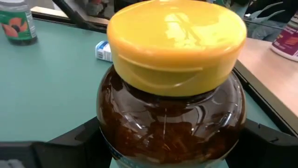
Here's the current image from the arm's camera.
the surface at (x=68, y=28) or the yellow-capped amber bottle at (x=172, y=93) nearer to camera the yellow-capped amber bottle at (x=172, y=93)
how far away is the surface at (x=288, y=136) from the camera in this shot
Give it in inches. 2.5 in
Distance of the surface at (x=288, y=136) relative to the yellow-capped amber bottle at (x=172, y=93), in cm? 5.2 cm
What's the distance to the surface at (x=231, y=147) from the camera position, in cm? 6.5 cm
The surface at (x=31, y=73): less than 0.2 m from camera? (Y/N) N
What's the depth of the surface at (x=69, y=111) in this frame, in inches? 10.4 in
